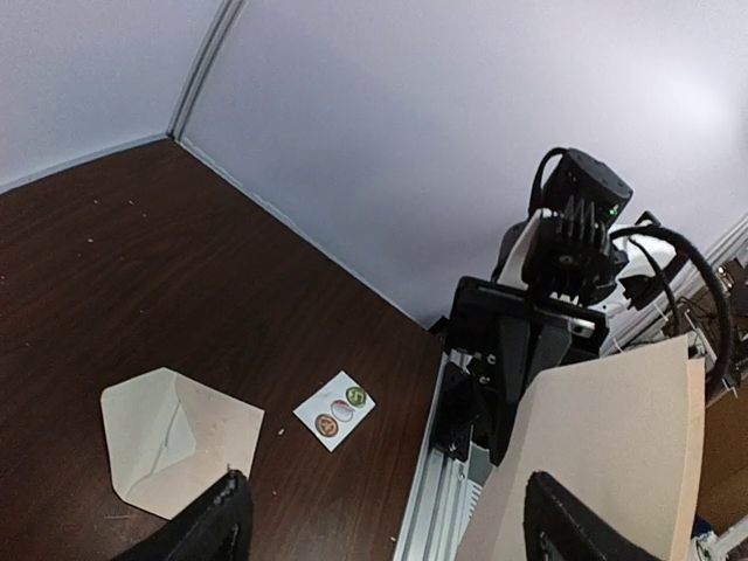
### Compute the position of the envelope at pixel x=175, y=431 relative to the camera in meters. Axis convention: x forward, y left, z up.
(0.346, 0.213, -0.142)

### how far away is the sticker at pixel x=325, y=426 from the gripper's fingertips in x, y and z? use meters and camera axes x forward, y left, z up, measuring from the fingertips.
(0.374, 0.075, -0.113)

